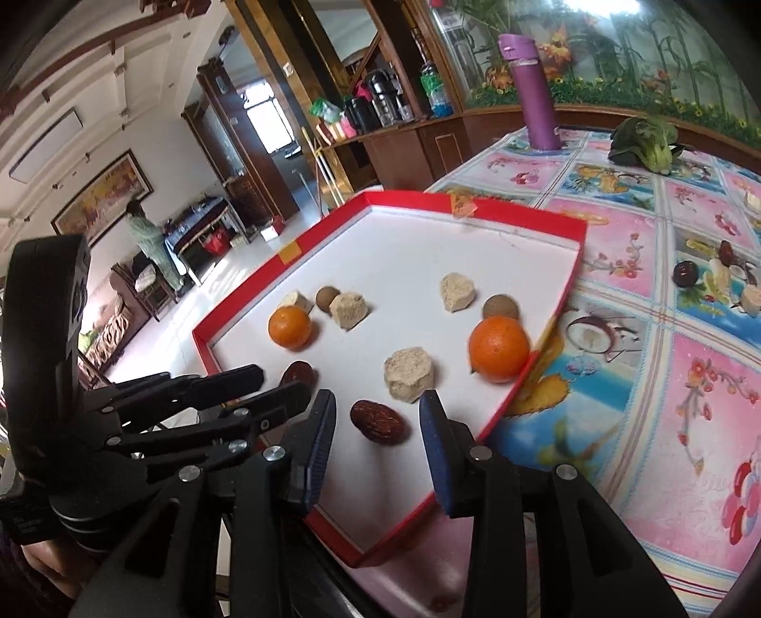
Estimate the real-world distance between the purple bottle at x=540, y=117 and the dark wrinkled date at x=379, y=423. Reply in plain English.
A string stretched from the purple bottle at x=540, y=117 to the dark wrinkled date at x=379, y=423 would measure 52.6 cm.
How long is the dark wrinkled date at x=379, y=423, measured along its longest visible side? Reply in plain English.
Measured along its longest side, the dark wrinkled date at x=379, y=423 is about 3.1 cm.
